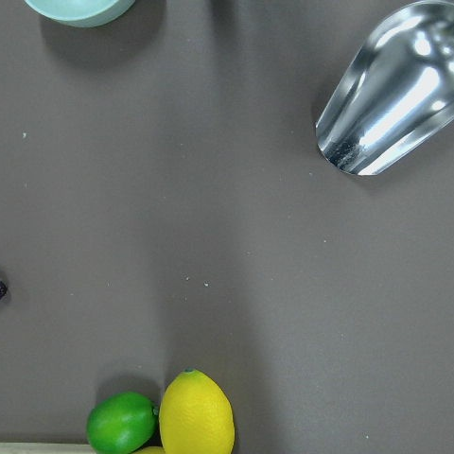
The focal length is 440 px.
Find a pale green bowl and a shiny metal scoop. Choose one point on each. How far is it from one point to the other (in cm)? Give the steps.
Pale green bowl: pixel (92, 16), depth ≈ 39.0 cm
Shiny metal scoop: pixel (418, 71), depth ≈ 36.0 cm
Offset across the image ≈ 28.2 cm
Depth offset = 39.0 - 36.0 = 3.0 cm
Straight-line distance = √(offset across the image² + depth offset²) = √(28.2² + 3.0²) = 28.4 cm
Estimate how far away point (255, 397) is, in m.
0.415
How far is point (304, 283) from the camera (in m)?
0.405
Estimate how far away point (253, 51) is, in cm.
41.2
